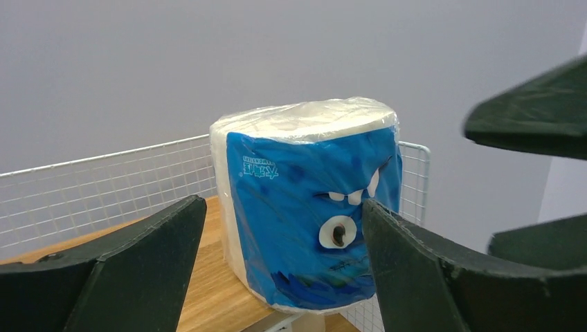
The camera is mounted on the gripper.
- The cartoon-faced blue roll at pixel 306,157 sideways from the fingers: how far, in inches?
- Right: 0.5 in.
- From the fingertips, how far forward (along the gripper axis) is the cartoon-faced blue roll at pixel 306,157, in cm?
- 1.1 cm.
